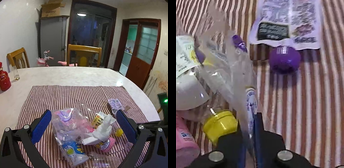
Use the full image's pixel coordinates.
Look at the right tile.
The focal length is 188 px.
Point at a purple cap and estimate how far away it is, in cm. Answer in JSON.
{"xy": [284, 59], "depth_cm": 18.0}
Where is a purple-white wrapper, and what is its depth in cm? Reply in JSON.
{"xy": [287, 14], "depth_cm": 20.5}
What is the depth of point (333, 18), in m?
0.205
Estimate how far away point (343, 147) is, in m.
0.147
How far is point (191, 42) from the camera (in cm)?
17.7
